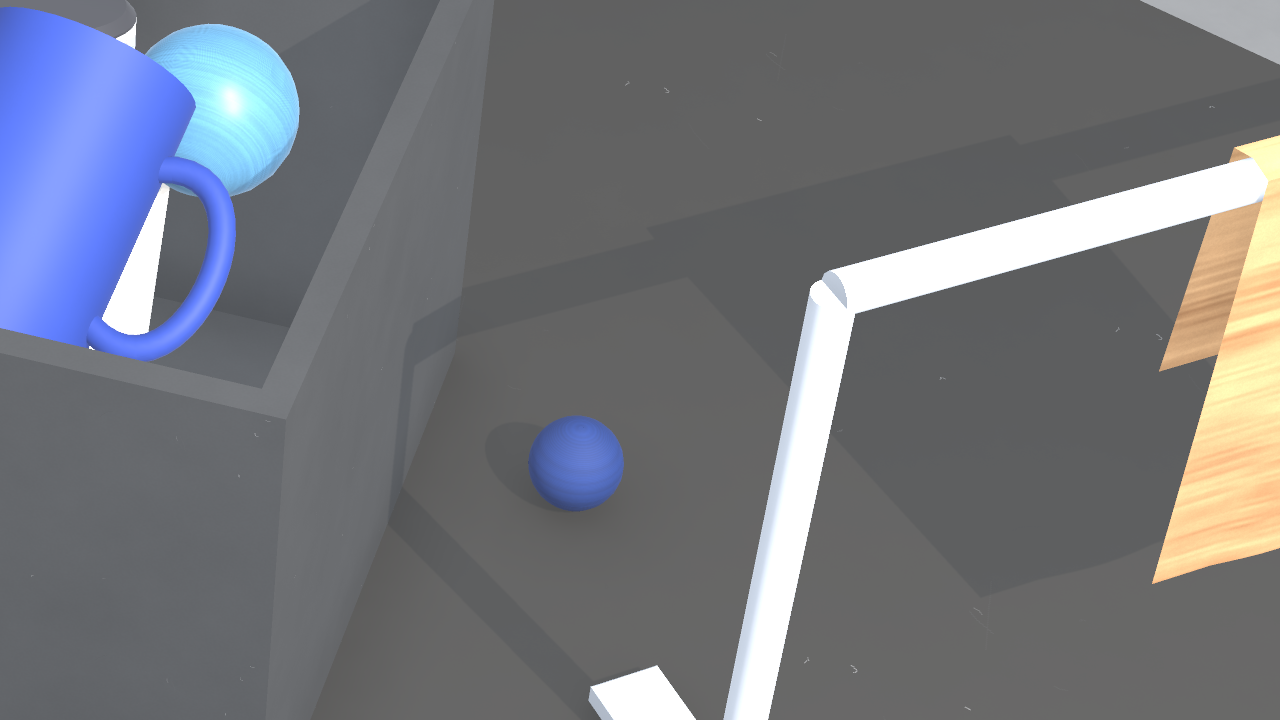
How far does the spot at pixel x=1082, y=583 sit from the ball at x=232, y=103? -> Approx. 0.42 metres
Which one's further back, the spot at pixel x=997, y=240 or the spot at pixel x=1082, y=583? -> The spot at pixel x=1082, y=583
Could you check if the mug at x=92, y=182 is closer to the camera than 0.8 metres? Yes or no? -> No
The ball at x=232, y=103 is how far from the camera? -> Approx. 1.24 metres
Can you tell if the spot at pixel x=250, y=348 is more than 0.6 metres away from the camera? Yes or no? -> Yes
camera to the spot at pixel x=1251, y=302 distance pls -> Approx. 1.19 metres
